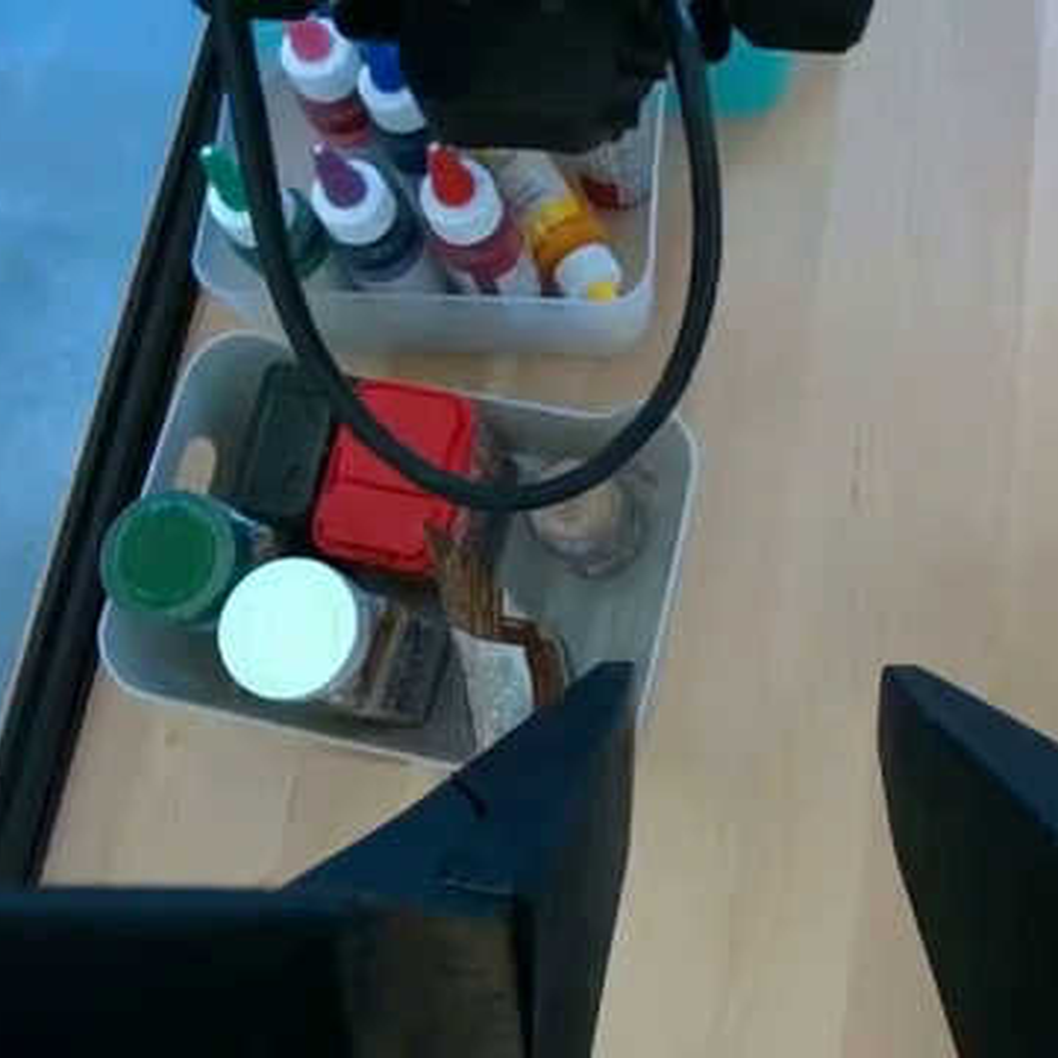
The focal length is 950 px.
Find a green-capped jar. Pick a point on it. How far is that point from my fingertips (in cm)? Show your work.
Where the fingertips would meet: at (754, 705), depth ≈ 11.0 cm
Green-capped jar: at (174, 553), depth ≈ 30.3 cm
Forward = object depth − fingertip depth = 30.3 − 11.0 = 19.3 cm
Right of the fingertips ≈ -16.7 cm
Down from the fingertips ≈ -1.4 cm
Straight-line distance = √(forward² + right² + down²) = √(19.3² + (-16.7)² + (-1.4)²) = 25.6 cm
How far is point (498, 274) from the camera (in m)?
0.377
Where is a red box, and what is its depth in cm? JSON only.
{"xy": [371, 521], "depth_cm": 33.1}
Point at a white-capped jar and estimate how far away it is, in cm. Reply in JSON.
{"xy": [292, 624], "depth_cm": 29.4}
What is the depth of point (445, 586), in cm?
29.5
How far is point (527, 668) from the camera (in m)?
0.352
